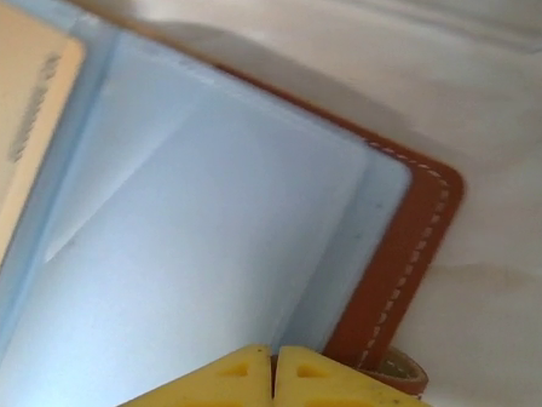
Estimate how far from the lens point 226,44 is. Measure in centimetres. Approx. 10.6 centimetres
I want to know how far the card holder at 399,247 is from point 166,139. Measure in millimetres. Approx. 55 millimetres
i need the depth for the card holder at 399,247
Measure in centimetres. Approx. 10.0 centimetres
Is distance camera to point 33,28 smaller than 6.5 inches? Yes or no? Yes
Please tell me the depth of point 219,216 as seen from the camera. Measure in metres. Approx. 0.101 metres
